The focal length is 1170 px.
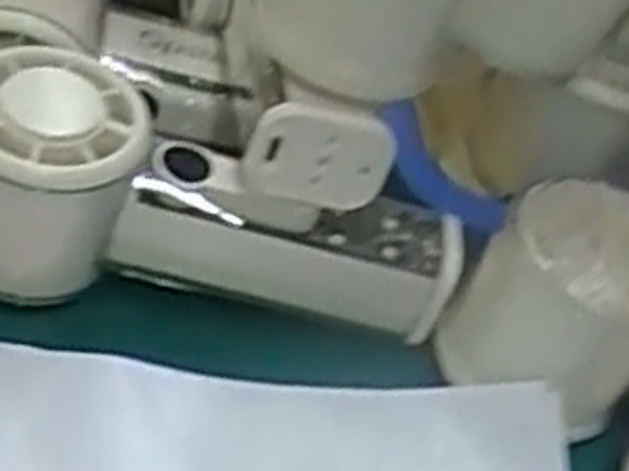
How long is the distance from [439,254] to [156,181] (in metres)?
0.086

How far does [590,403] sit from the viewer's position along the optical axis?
0.339 metres

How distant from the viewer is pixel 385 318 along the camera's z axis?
36.1 centimetres

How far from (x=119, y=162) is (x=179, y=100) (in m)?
0.072

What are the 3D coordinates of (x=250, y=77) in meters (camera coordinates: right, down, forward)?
(-0.020, -0.048, 0.358)

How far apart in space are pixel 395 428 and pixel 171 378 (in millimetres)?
65

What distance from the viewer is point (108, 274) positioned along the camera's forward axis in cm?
35.1

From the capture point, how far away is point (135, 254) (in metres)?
0.345

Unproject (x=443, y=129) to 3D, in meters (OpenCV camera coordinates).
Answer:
(0.045, -0.038, 0.421)

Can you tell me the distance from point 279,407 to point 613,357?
0.302ft

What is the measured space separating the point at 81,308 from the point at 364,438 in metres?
0.092

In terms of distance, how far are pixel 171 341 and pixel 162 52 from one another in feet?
0.341

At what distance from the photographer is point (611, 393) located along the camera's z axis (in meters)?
0.342

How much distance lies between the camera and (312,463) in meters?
0.329

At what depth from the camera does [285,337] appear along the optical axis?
0.353 meters

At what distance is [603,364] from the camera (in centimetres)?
32.4

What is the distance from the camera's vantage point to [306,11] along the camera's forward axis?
329 millimetres

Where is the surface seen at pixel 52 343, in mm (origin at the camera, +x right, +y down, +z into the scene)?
(-77, 32, 342)
